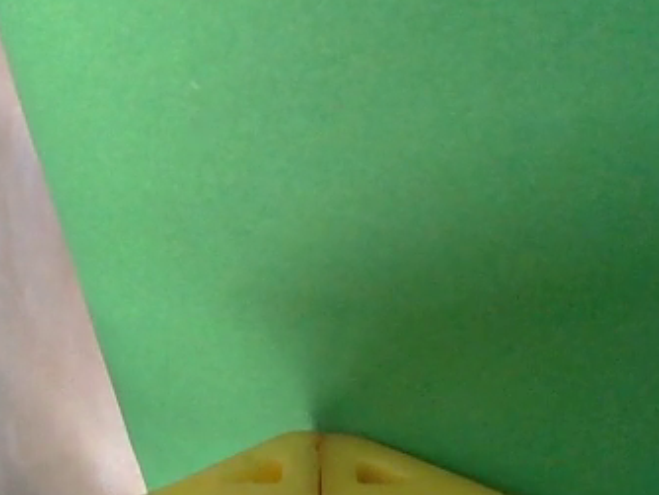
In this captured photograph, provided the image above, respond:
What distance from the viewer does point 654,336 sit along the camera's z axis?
0.065m

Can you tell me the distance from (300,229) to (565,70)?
3.5 centimetres

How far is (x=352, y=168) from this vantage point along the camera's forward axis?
80mm

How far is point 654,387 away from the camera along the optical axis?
0.217 ft

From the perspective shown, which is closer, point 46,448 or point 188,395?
point 188,395

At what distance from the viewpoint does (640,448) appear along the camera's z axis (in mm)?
68

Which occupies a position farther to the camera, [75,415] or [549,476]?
[75,415]

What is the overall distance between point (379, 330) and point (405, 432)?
1.2cm

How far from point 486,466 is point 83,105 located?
0.238 feet

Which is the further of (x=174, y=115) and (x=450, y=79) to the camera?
(x=174, y=115)

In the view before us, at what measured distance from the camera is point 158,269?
0.355 ft

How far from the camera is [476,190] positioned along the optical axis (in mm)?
72

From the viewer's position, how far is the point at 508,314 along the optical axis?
7.3 centimetres

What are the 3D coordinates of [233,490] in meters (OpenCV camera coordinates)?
(-0.009, 0.024, 0.078)

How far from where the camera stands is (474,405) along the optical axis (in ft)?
0.258

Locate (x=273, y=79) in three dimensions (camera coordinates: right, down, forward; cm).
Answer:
(-0.6, -1.8, 8.4)

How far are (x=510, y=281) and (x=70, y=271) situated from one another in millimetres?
97

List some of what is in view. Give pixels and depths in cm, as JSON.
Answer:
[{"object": "paper", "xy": [512, 99], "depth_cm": 6.7}]
